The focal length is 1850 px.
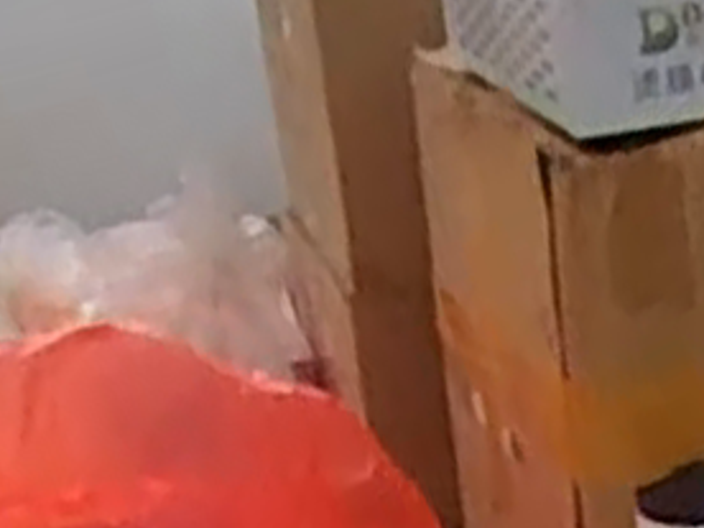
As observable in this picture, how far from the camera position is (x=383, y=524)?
3.631ft

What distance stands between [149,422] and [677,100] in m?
0.401

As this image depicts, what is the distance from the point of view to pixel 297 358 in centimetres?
157.5

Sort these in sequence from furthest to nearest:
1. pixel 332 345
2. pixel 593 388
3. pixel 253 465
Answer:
1. pixel 332 345
2. pixel 253 465
3. pixel 593 388

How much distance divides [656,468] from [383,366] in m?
0.471

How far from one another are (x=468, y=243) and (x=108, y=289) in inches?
23.90

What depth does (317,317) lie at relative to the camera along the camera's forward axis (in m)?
1.507

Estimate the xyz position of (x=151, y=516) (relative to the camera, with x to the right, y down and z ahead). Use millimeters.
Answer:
(-127, 161, 1198)

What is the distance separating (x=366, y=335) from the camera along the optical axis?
1.418 m

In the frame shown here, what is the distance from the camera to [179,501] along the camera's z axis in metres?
1.196

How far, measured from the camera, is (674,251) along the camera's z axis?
948 mm

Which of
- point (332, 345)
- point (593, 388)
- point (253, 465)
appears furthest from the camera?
point (332, 345)

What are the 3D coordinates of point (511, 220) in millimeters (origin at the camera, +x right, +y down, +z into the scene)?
(91, -25, 1053)

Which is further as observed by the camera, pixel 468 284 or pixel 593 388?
pixel 468 284

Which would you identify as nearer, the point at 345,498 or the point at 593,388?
the point at 593,388

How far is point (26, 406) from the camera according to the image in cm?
109.9

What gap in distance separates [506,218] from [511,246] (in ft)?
0.061

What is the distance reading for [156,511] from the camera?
1.200 metres

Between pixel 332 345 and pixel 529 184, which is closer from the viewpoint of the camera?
pixel 529 184

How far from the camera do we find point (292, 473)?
42.39 inches

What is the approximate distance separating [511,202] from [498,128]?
4.9cm

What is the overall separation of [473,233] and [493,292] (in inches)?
1.74

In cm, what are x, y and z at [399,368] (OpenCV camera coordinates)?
(3.7, 8.1, 143.2)
